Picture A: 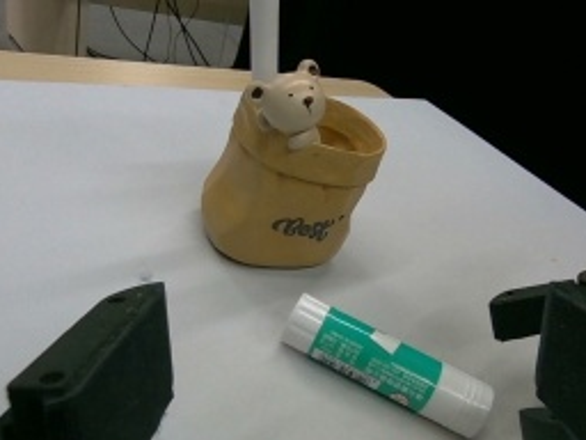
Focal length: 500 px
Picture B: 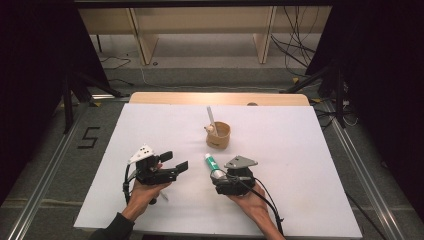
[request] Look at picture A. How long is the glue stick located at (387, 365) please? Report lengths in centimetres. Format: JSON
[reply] {"estimate_cm": 9.7}
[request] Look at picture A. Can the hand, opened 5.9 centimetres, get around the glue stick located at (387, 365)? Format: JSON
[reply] {"estimate": true}
